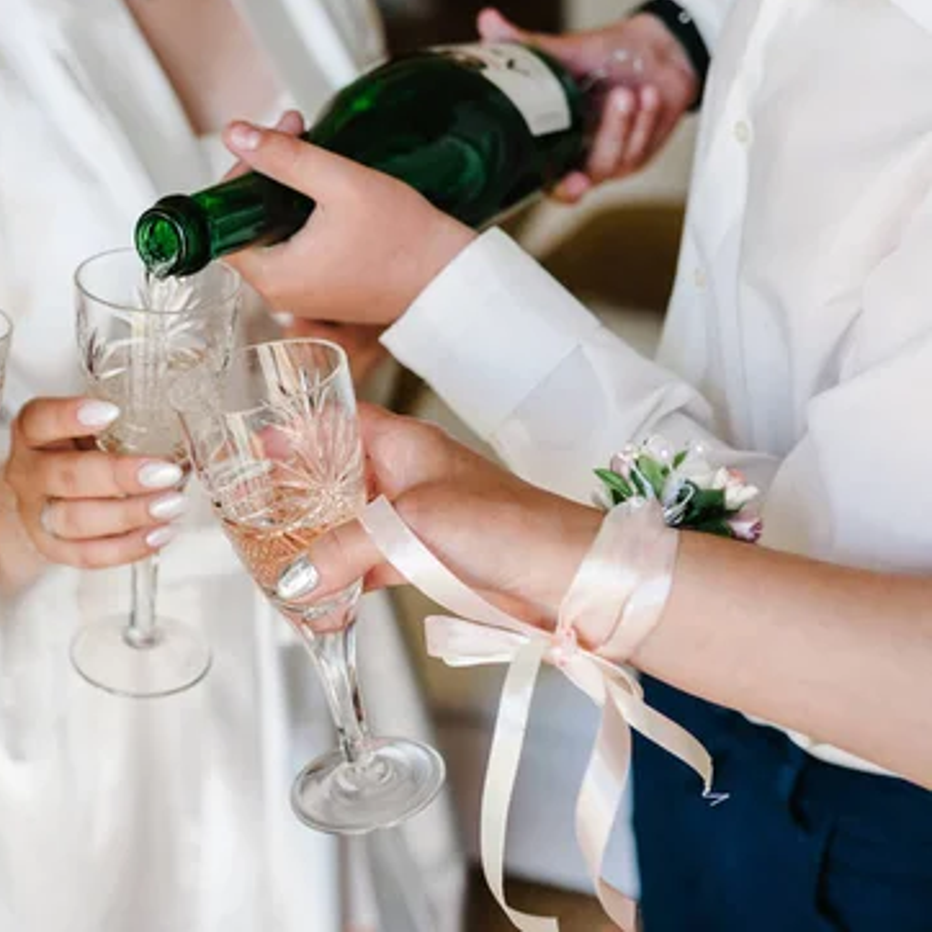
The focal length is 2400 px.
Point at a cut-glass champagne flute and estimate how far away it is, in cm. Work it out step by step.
Location: (271, 521)
Edges: (251, 351), (379, 825)
Apparent size = sqrt((379 - 251)^2 + (825 - 351)^2) = 491 px
True size ≈ 18.5 cm
Depth = focal length * true size / apparent size = 2400 * 18.5 / 491 = 90.4 cm
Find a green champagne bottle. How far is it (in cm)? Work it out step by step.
Location: (402, 137)
Edges: (135, 240), (583, 91)
Apparent size = sqrt((583 - 135)^2 + (240 - 91)^2) = 472 px
True size ≈ 22.7 cm
Depth = focal length * true size / apparent size = 2400 * 22.7 / 472 = 115.4 cm
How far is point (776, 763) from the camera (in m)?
0.994
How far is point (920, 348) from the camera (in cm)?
89.2
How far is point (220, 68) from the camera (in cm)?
130.2
